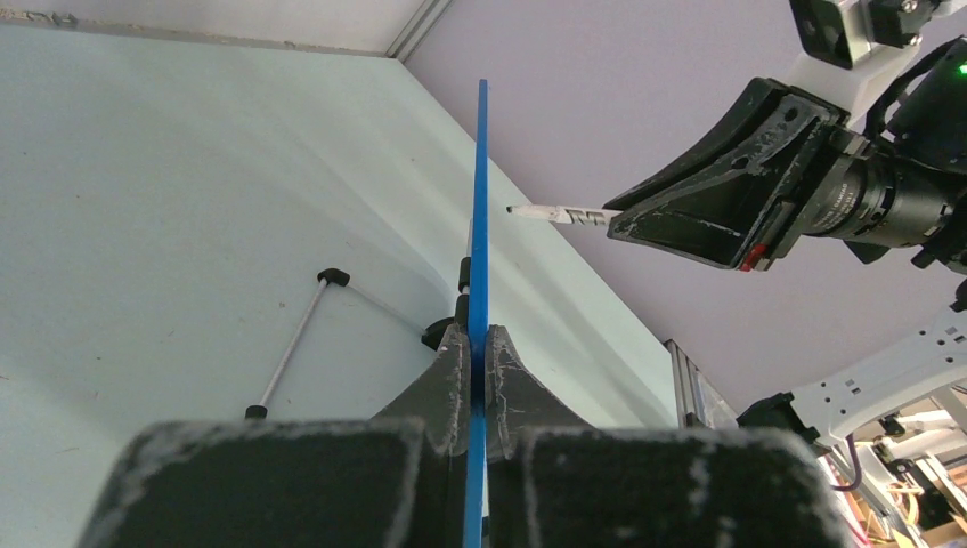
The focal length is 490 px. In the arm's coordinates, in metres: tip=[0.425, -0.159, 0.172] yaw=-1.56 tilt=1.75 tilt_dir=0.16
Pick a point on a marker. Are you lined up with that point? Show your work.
Marker: at (555, 214)
Where the gripper would land, going straight down: (237, 543)
Gap right in the picture ≈ 0.061 m
Gap up in the picture ≈ 0.148 m
Picture right, in the arm's axes = (cos(yaw), sin(yaw)) = (cos(-1.56), sin(-1.56)) = (0.011, -1.000)
Picture up, in the arm's axes = (-sin(yaw), cos(yaw)) = (1.000, 0.011)
Move = gap right × picture right + gap up × picture up = 0.061 × (0.011, -1.000) + 0.148 × (1.000, 0.011) = (0.149, -0.059) m
New position = tip + move = (0.425, -0.159) + (0.149, -0.059) = (0.574, -0.218) m
Distance to move = √(0.149² + (-0.059)²) = 0.160 m
Lined up (within 0.02 m)? 0.160 ≥ 0.02, so no
